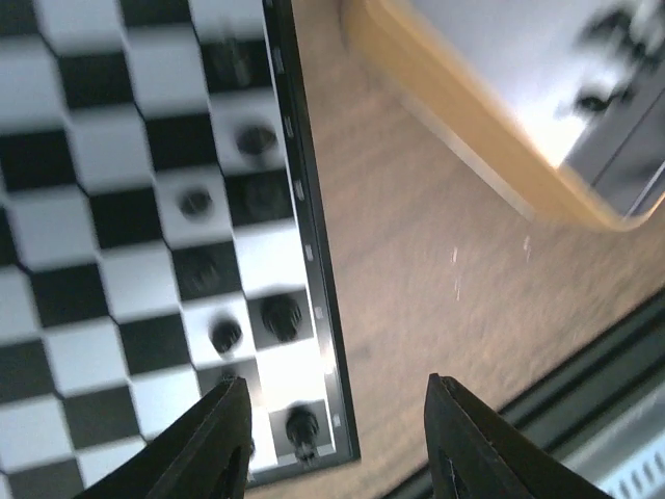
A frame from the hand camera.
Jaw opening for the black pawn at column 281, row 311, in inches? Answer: Approximately 0.8 in.
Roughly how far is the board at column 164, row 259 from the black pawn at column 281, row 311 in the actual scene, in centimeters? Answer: They're about 6.2 cm apart.
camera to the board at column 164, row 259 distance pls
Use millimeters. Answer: About 198 mm from the camera.
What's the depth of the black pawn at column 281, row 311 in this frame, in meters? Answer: The depth is 0.207 m.
